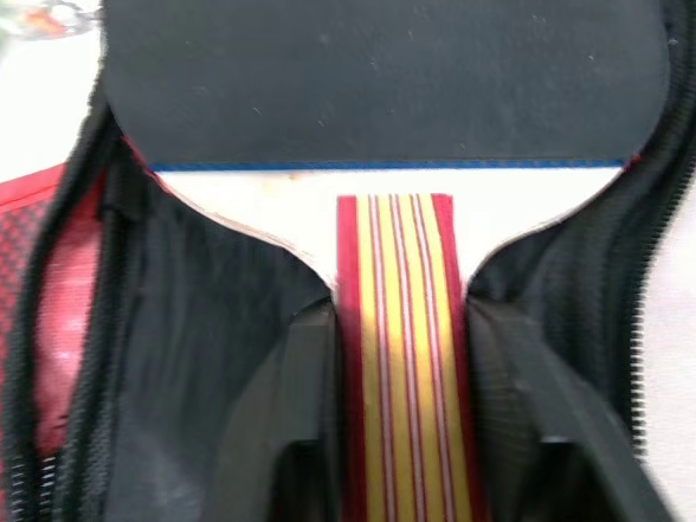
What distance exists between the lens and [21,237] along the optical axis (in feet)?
0.458

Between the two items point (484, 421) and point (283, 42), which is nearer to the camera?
point (484, 421)

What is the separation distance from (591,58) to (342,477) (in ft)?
0.376

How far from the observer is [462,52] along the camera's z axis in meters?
0.118

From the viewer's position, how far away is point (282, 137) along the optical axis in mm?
113

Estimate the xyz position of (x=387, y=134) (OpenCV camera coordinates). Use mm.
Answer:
(10, -30, 112)

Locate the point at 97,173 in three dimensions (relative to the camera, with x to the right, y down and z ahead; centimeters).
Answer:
(-6.6, -2.3, 12.4)

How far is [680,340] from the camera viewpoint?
111mm

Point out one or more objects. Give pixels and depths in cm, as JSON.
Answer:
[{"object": "paddle", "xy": [385, 85], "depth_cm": 11.6}]

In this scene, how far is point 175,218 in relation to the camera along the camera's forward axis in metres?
0.122

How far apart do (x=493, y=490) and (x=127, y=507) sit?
0.269ft

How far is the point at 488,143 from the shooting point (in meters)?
0.110

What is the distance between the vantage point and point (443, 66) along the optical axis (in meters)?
0.117

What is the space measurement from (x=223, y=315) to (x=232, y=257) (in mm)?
15

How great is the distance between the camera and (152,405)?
4.38 inches

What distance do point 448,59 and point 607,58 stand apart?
4.1cm

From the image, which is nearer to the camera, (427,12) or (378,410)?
(378,410)
